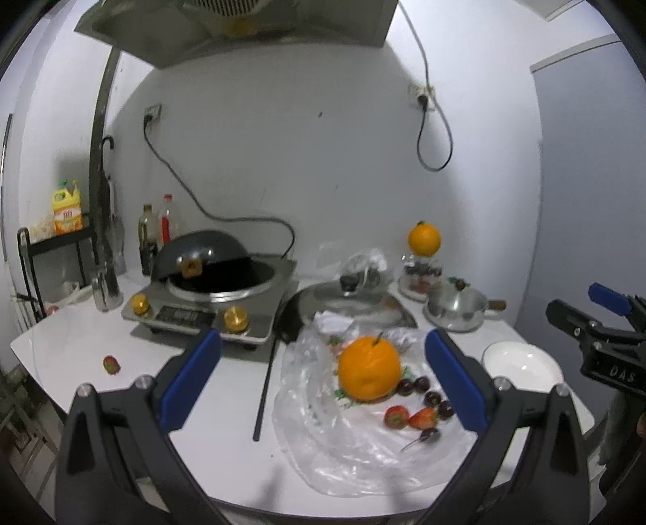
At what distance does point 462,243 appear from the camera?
2.494 feet

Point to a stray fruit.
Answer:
(112,364)

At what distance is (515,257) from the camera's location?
0.754 m

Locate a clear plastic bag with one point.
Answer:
(347, 440)

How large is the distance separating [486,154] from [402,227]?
16.64 inches

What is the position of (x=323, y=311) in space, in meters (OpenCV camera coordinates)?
(0.003, 0.097, 0.473)

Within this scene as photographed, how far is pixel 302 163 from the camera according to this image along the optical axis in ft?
2.379

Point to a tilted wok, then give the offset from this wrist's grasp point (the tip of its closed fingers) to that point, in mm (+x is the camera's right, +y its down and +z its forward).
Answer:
(214, 259), offset (-251, -40, 413)

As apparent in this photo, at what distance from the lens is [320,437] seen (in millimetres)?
234

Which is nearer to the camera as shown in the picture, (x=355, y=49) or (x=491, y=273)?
(x=355, y=49)

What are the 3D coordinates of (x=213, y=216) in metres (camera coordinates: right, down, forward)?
(-0.370, -0.154, 0.782)

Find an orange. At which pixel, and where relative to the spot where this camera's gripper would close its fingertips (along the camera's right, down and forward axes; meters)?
(370, 368), offset (0.063, 0.105, 0.168)

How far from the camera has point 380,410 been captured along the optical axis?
0.984 ft

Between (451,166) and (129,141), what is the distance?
124.5 centimetres

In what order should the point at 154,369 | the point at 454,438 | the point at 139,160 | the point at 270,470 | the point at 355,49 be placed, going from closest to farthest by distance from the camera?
the point at 270,470, the point at 454,438, the point at 154,369, the point at 355,49, the point at 139,160

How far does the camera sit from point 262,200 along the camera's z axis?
0.762m

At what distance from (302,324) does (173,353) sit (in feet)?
0.855

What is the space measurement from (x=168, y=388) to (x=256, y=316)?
0.352 meters

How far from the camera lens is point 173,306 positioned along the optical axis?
1.335 ft

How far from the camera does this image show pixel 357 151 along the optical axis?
2.316 feet

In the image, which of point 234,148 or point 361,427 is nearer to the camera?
point 361,427

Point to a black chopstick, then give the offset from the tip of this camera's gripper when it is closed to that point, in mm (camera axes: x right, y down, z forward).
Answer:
[265, 388], offset (-85, 158, 206)
